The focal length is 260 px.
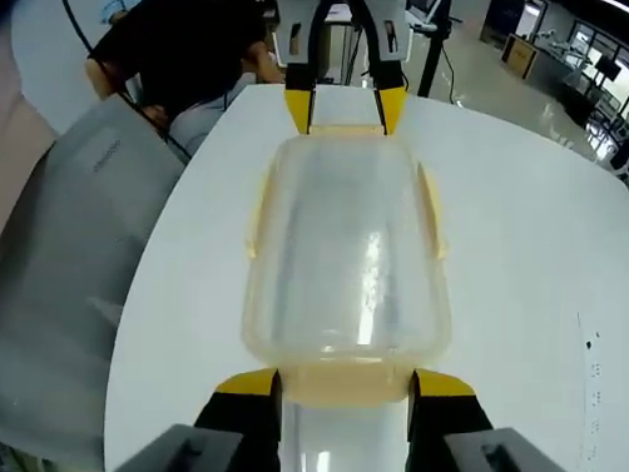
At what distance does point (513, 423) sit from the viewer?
15.4cm

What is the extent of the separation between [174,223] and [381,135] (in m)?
0.258

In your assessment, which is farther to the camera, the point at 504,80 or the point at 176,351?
the point at 504,80

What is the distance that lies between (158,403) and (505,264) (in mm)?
410

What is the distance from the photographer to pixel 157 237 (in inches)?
11.34

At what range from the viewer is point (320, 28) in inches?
6.40

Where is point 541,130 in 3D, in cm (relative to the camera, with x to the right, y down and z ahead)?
(235.5, -116.4, 184.0)

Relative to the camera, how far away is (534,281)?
23.9 cm

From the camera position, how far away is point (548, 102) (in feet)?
7.848

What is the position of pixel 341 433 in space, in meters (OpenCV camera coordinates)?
(0.018, 0.165, 0.174)

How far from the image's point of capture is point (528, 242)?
0.269 m

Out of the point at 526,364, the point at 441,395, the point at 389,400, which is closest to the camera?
the point at 441,395

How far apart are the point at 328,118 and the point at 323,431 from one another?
1.407 ft

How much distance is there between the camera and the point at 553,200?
313 mm

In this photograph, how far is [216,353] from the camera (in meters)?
0.215

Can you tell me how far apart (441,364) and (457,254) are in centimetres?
12.6

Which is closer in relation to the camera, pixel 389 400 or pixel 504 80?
pixel 389 400

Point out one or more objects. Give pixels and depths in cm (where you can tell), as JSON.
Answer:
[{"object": "grey padded chair", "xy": [65, 286]}, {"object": "dark shirt", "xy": [184, 35]}, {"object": "white table", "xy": [541, 286], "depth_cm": 23.4}, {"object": "clear plastic container", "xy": [347, 261]}]
